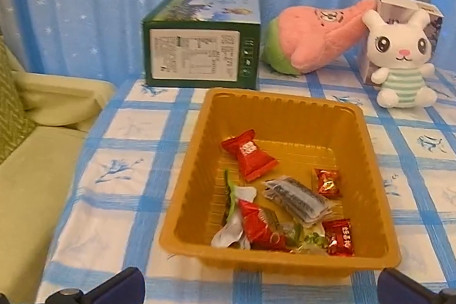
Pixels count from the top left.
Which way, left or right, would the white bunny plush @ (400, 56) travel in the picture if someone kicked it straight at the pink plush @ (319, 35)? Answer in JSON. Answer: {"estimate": "left"}
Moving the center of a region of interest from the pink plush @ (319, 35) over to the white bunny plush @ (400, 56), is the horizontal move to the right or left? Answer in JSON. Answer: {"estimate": "right"}
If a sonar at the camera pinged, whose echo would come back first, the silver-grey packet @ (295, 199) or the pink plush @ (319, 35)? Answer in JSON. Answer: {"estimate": "the silver-grey packet"}
